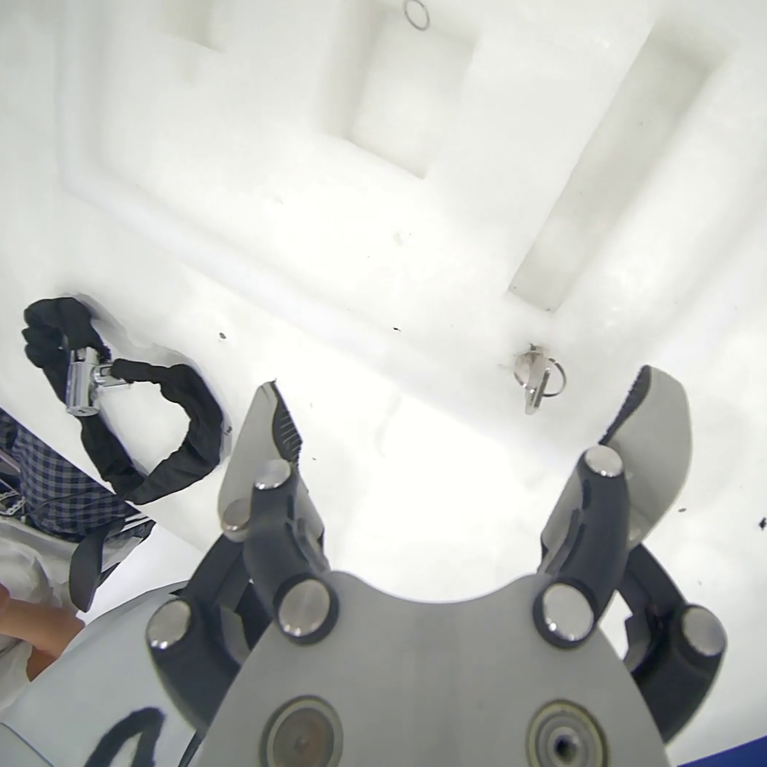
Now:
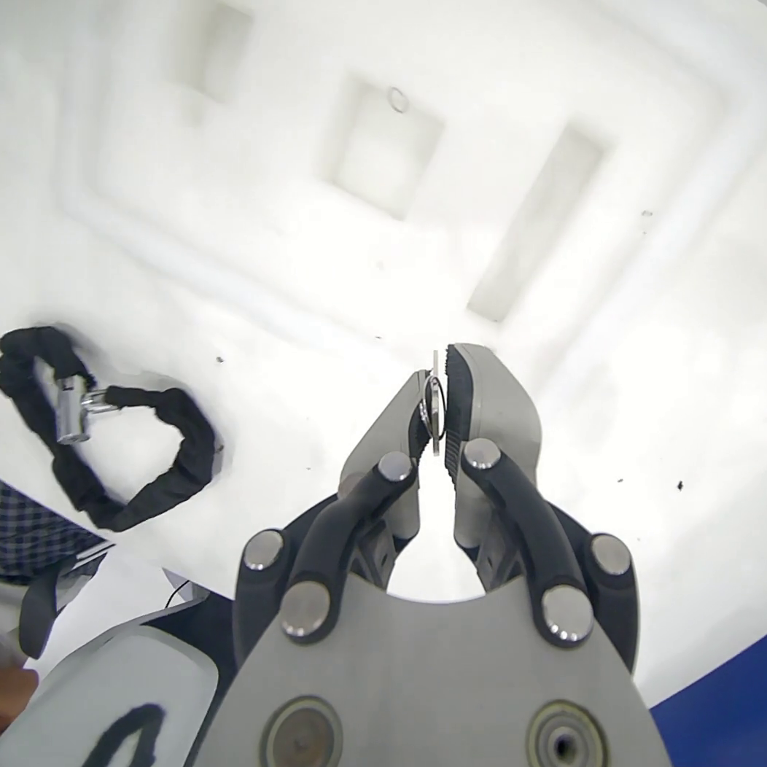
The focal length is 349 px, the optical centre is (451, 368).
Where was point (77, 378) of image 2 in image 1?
[89, 350]
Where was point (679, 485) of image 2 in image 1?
[762, 522]
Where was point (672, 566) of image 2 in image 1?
[738, 619]
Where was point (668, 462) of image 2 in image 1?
[752, 495]
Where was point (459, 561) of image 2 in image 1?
[476, 577]
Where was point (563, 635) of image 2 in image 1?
on the gripper
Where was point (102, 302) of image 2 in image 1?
[115, 273]
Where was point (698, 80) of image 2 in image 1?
out of view
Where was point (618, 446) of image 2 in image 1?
hidden
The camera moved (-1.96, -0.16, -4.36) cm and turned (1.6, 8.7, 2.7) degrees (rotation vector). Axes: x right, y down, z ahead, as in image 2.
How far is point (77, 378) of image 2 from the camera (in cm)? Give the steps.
Match in image 1: (89, 350)
Lens distortion: too large to triangulate
Depth: about 23.9 cm
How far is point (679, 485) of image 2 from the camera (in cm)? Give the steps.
Match in image 1: (762, 522)
Lens distortion: too large to triangulate
Depth: about 24.5 cm
